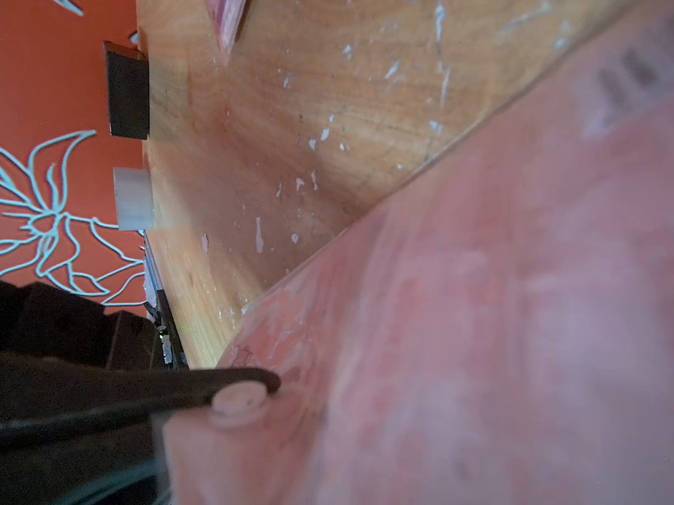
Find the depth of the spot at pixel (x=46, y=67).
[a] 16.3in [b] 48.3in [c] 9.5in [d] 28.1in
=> [a]
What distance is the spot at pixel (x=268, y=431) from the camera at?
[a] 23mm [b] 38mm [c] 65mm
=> [c]
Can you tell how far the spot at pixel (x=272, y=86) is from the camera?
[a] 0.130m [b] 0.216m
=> [a]
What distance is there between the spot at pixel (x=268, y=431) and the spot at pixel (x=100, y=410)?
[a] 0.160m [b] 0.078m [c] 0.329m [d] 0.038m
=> [d]
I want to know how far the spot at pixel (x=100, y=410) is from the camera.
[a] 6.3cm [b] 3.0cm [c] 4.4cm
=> [a]
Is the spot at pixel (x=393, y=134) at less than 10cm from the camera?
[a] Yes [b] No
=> [a]
